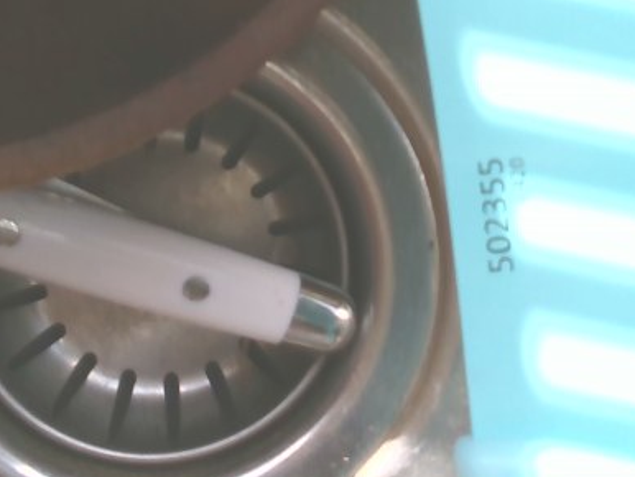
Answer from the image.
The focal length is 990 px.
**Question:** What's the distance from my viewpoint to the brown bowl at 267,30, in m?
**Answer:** 0.134 meters

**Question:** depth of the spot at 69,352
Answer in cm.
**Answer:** 20.9 centimeters

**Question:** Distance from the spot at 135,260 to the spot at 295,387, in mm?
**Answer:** 44 millimeters

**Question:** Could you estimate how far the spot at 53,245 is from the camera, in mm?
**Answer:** 177 millimeters

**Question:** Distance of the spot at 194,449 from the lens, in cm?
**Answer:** 19.9 centimeters

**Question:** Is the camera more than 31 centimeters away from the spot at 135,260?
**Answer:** no

